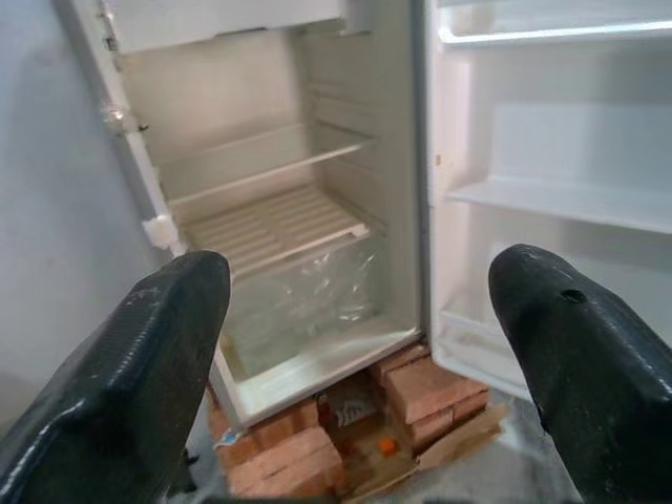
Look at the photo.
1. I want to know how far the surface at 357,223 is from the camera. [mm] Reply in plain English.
The surface at 357,223 appears at a camera distance of 827 mm.
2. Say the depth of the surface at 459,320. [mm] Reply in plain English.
The depth of the surface at 459,320 is 695 mm.
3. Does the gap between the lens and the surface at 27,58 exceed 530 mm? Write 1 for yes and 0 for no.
1
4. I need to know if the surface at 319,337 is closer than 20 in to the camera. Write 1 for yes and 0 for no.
0
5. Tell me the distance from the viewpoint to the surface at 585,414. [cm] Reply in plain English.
The surface at 585,414 has a depth from the camera of 6.9 cm.
